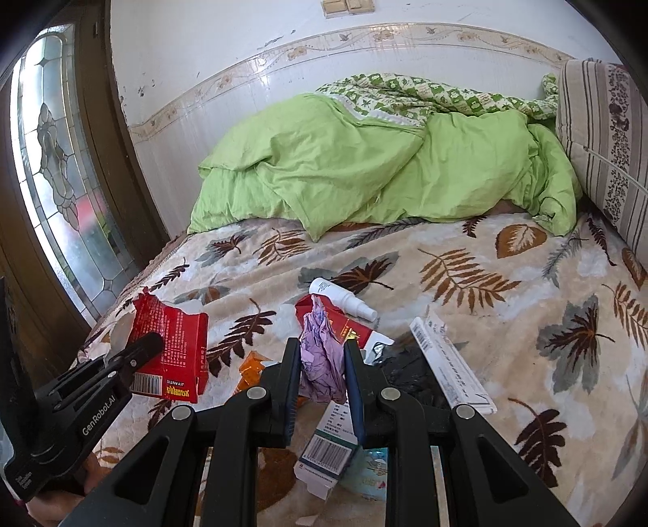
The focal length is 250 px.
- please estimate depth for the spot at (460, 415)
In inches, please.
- It's about 2.5 inches away.
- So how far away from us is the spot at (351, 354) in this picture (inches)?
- I'd estimate 4.1 inches.
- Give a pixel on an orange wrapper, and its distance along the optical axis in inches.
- (253, 367), 8.1 inches
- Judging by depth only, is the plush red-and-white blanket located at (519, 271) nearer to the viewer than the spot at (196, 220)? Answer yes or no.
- I'd need a view that shows the plush red-and-white blanket, and this one doesn't.
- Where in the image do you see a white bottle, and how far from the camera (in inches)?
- (342, 298), 12.2 inches
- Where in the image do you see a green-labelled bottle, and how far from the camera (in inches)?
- This image doesn't seem to have a green-labelled bottle in it.
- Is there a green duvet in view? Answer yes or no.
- Yes
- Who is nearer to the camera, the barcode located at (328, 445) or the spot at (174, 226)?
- The barcode located at (328, 445) is in front.
